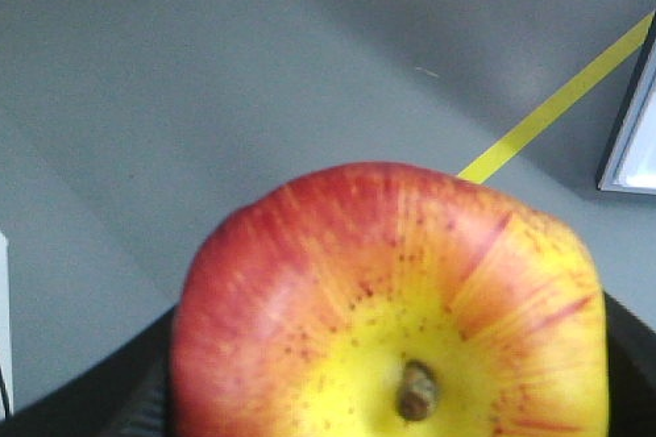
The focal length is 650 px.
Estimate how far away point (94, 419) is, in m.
0.074
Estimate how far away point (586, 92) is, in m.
1.630
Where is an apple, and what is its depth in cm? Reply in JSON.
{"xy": [389, 334], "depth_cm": 9.4}
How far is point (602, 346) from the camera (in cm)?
9.5
